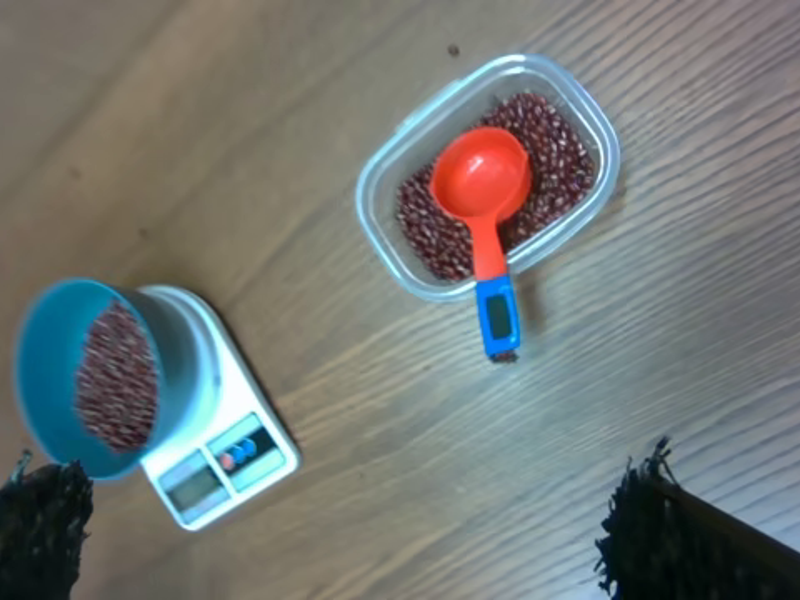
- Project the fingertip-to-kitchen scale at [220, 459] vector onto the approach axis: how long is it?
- 31.4cm
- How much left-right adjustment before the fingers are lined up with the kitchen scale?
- 12.5cm left
